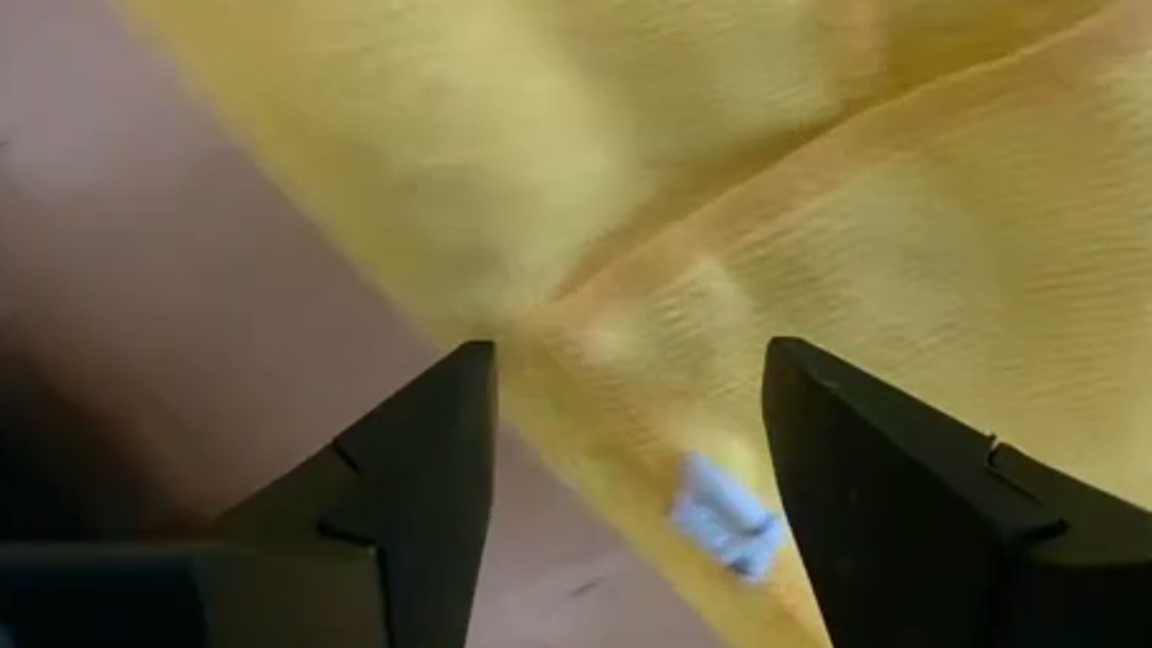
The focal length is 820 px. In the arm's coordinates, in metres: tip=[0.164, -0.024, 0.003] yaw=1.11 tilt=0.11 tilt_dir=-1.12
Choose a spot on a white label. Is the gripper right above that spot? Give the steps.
White label: pixel (725, 512)
Going straight down, the gripper lands at: (621, 324)
Offset right in the image ≈ 0.018 m
Offset up in the image ≈ -0.034 m
Image right, in the arm's axes = (cos(yaw), sin(yaw)) = (cos(1.11), sin(1.11)) = (0.445, 0.896)
Image up, in the arm's axes = (-sin(yaw), cos(yaw)) = (-0.896, 0.445)
Move = offset right × image right + offset up × image up = 0.018 × (0.445, 0.896) + (-0.034) × (-0.896, 0.445) = (0.038, 0.001) m
New position = tip + move = (0.164, -0.024) + (0.038, 0.001) = (0.202, -0.023) m
Distance to move = √(0.038² + 0.001²) = 0.038 m
Lined up (within 0.02 m)? 0.038 ≥ 0.02, so no
